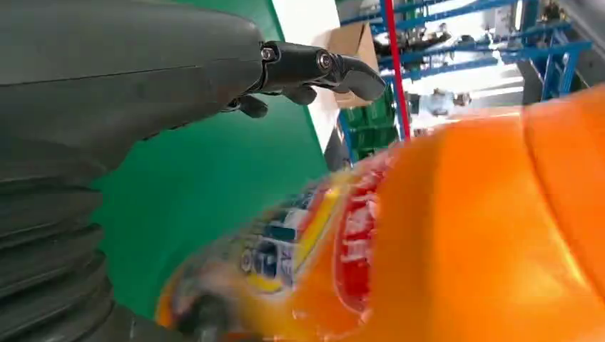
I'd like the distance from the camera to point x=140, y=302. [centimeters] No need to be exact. About 35 centimeters
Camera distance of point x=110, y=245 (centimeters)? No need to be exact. About 32 centimeters
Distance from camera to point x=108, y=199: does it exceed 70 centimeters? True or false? False
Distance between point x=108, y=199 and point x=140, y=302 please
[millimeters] About 126 millimeters
